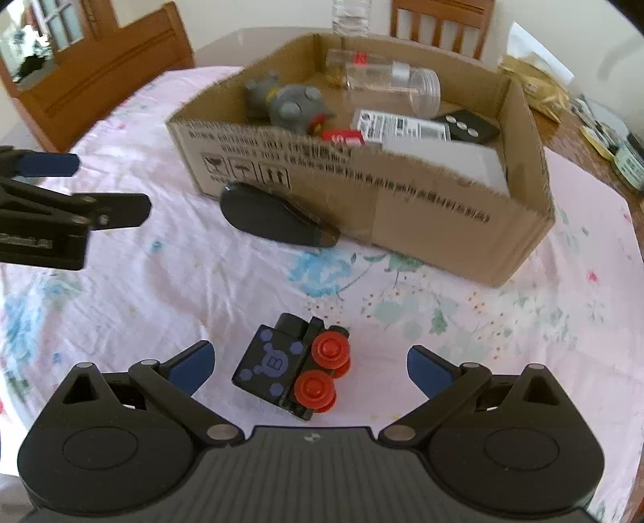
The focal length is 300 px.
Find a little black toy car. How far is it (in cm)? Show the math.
Location: (292, 364)
Edge pixels: (253, 338), (333, 379)
Size in pixels = √((333 − 253)² + (379 − 338)²) = 90 px
Actual size ≈ 4.5 cm
Distance = focal length × actual size ÷ size in pixels = 300 × 4.5 ÷ 90 = 15.0 cm
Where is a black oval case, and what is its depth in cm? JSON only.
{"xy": [274, 217], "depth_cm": 18.9}
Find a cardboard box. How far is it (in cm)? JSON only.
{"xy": [443, 213], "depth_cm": 14.6}
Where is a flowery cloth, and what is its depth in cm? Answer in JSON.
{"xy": [161, 282], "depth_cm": 19.6}
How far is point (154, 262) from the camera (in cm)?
20.5
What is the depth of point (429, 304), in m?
0.18
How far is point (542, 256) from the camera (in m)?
0.19
